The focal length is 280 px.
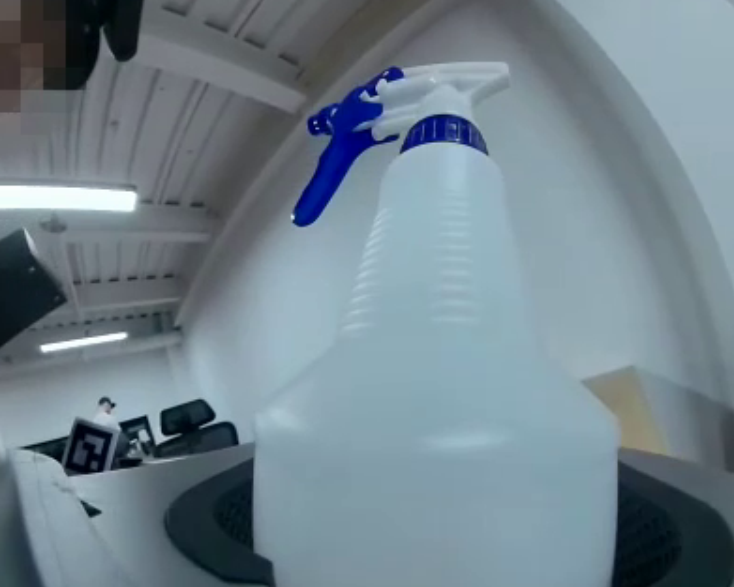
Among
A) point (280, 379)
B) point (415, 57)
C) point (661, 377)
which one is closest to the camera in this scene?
point (661, 377)

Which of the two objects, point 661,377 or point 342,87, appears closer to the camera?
point 661,377

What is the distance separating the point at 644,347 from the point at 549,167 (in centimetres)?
82.9

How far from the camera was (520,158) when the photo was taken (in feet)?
3.365

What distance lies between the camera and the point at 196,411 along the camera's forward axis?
1.858 meters

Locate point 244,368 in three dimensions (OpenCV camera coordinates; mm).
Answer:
(-1388, 822, 3156)

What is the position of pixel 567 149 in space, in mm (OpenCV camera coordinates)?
(775, -604, 882)

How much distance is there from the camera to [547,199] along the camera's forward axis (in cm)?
96.7

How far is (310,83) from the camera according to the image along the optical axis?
179.6 cm

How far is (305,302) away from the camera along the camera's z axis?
217.1 centimetres

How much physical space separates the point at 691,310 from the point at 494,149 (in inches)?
41.83

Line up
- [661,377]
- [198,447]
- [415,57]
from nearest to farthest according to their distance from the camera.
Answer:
[661,377], [415,57], [198,447]

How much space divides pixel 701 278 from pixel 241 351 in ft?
12.181

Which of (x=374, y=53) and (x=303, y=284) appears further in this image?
(x=303, y=284)

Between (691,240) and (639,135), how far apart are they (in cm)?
43.0

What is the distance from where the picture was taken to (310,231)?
6.742 feet

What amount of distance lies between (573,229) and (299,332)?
1.986 metres

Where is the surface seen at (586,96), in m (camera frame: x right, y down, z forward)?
(0.838, -0.833, 0.793)

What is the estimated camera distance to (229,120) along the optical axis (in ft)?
7.082

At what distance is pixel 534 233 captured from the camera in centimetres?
102.0

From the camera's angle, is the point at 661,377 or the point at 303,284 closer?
the point at 661,377

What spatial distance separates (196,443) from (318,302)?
4.235 ft

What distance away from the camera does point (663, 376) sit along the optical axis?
0.671 m
